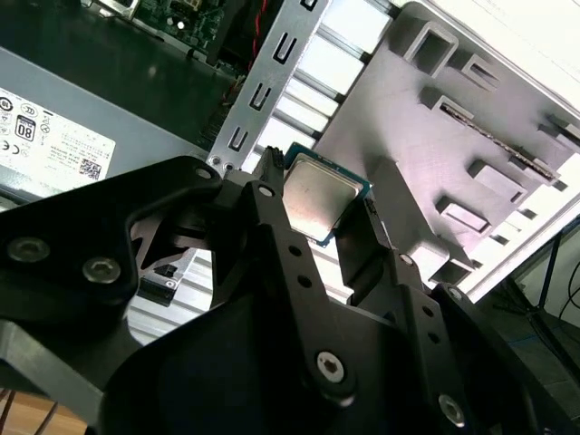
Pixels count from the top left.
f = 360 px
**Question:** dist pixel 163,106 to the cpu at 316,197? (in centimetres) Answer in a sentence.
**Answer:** Pixel 163,106 and the cpu at 316,197 are 21.0 centimetres apart.

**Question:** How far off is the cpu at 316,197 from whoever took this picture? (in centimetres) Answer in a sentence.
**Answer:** From the viewpoint of this photo, the cpu at 316,197 is 14.5 centimetres away.

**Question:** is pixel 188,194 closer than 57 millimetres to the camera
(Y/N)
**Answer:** N

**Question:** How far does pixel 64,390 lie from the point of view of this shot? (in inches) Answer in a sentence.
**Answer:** Looking through the camera, pixel 64,390 is about 2.4 inches away.

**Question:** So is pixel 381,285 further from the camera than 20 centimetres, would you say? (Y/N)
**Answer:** N

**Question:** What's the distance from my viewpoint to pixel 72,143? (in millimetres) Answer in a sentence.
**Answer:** Pixel 72,143 sits 181 millimetres from the camera.

